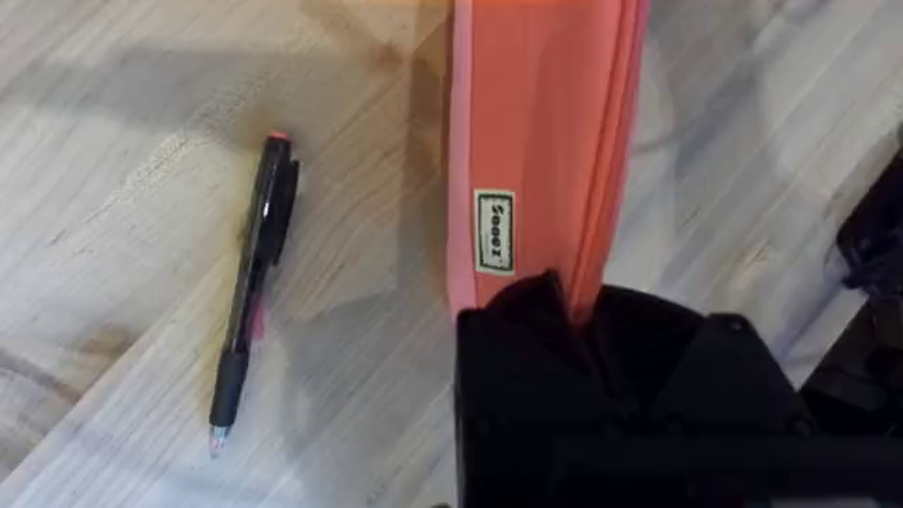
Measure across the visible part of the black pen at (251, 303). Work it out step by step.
Actual size ~ 13.7 cm
Edges: (225, 438), (285, 135)
Size in the image = sqrt((285 - 225)**2 + (438 - 135)**2) = 309 px
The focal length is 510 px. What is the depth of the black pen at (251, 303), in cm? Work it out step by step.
Depth = focal length * actual size / size in the image = 510 * 13.7 / 309 = 22.6 cm
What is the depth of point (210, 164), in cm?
21.7
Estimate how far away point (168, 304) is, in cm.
21.9
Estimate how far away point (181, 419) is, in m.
0.227
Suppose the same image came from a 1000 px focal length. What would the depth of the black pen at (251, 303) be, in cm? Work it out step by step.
Depth = focal length * actual size / size in the image = 1000 * 13.7 / 309 = 44.3 cm
